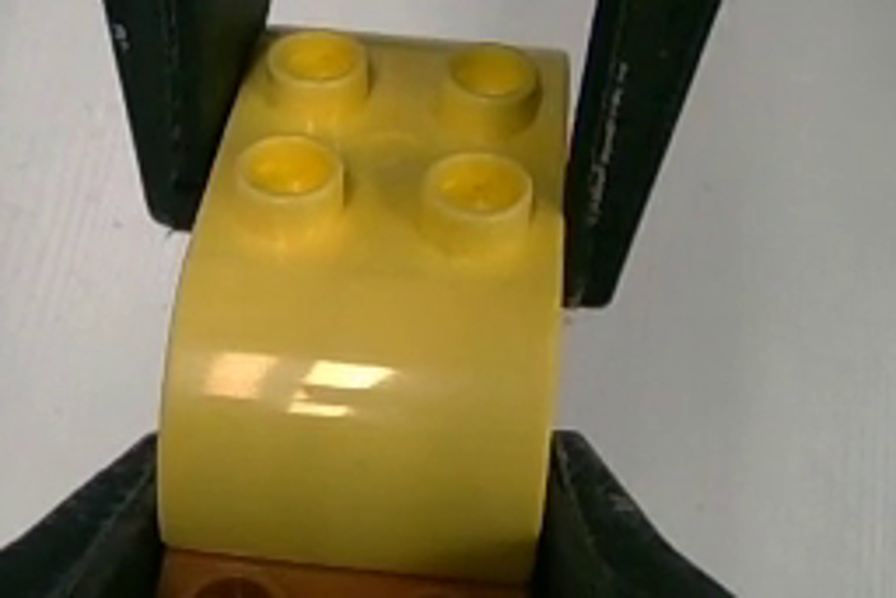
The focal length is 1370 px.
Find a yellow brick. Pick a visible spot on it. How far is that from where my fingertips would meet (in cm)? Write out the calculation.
Where the fingertips would meet: pixel (341, 467), depth ~ 14.9 cm
Yellow brick: pixel (362, 361), depth ~ 10.7 cm
Forward = object depth - fingertip depth = 10.7 - 14.9 = -4.2 cm
Right of the fingertips ~ 0.3 cm
Down from the fingertips ~ -1.3 cm
Distance = sqrt(forward**2 + right**2 + down**2) = sqrt((-4.2)**2 + 0.3**2 + (-1.3)**2) = 4.4 cm
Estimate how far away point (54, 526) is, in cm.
11.3
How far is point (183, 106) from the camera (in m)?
0.12
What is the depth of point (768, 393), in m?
0.39
